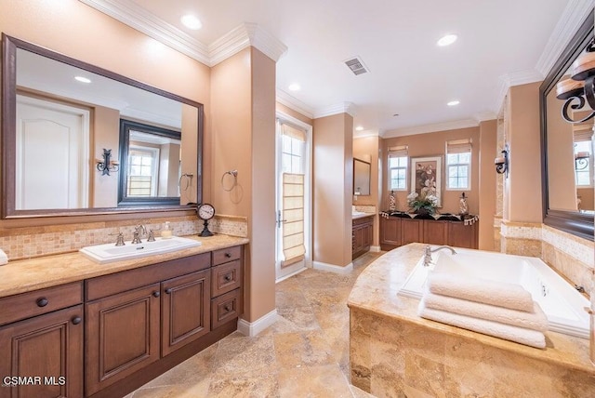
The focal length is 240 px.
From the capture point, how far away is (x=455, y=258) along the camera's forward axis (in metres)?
2.45

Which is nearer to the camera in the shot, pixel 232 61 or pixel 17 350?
pixel 17 350

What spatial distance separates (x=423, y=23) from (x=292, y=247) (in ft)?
9.93

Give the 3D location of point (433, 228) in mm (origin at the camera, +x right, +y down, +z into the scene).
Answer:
(2641, 568, 4590)

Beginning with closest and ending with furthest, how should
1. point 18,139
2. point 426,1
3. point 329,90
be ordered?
point 18,139 → point 426,1 → point 329,90

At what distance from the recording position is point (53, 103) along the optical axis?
1.56 m

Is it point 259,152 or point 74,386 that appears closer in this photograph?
point 74,386

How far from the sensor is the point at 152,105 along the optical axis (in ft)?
6.78

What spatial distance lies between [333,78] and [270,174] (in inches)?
61.4

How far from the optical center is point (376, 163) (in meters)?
5.15

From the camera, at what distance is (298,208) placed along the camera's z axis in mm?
3873

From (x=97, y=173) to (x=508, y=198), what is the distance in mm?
4129

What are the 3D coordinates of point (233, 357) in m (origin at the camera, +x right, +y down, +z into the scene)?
(-0.50, 1.24, 1.85)

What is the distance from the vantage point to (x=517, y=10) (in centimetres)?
181

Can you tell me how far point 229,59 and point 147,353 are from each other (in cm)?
248

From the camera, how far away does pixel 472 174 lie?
4570 mm

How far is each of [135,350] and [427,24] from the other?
321 cm

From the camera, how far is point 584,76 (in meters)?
1.25

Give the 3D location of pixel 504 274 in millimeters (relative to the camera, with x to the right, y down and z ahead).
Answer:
(2007, 735, 2297)

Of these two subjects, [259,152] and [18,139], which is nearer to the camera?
[18,139]

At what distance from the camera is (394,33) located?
209 cm

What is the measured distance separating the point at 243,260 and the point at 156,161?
1.18 meters

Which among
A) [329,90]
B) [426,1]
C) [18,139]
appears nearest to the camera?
[18,139]
